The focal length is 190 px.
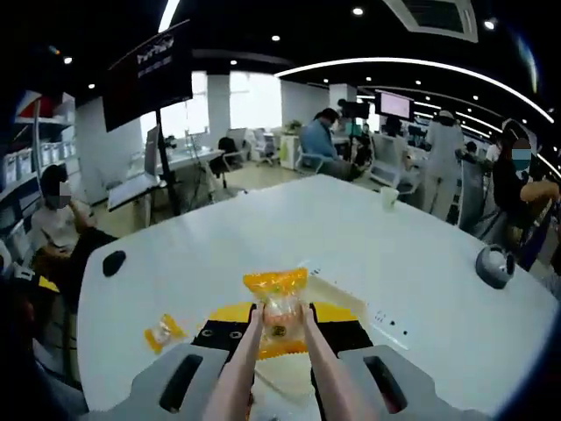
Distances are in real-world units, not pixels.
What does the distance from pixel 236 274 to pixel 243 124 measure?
194.81 inches

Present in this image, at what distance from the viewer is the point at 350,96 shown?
4.770 m

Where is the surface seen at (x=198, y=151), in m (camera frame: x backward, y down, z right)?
(-2.113, -0.849, -1.101)

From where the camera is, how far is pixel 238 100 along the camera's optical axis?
4140 millimetres

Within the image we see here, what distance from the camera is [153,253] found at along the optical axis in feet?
1.394

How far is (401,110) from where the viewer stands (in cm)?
179.5

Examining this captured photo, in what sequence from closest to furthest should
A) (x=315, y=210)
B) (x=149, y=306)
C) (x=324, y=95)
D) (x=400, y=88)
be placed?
(x=149, y=306) < (x=315, y=210) < (x=400, y=88) < (x=324, y=95)

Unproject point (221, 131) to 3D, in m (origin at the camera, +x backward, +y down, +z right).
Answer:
(-4.191, -2.191, -1.595)

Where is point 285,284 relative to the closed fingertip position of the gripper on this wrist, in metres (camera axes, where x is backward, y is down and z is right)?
(-0.002, -0.006, -0.010)

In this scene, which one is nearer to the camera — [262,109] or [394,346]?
[394,346]

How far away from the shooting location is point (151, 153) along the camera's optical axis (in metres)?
0.649

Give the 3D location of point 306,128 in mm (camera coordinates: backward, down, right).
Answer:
(-2112, -1099, 279)

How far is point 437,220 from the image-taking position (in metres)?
0.568

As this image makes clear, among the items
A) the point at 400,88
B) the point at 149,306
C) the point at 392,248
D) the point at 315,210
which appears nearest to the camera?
the point at 149,306

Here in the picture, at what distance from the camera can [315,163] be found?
2158 millimetres

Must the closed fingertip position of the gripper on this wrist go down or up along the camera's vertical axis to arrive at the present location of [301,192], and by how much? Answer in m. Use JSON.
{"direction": "up", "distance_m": 0.160}

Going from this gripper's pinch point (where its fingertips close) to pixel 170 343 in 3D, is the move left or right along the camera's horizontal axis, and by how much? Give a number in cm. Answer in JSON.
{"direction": "left", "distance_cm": 20.5}

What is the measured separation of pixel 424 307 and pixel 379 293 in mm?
115

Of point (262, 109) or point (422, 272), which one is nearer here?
point (422, 272)

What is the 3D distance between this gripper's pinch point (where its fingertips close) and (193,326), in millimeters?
256

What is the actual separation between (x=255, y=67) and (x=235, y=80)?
2.276ft

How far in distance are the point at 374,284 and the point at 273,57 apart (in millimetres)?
4880

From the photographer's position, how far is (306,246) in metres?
0.466

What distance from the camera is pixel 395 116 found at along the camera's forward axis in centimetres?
185.4

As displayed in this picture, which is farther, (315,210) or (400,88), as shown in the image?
(400,88)

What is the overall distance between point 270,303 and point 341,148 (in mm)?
4035

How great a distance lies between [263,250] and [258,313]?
0.364 metres
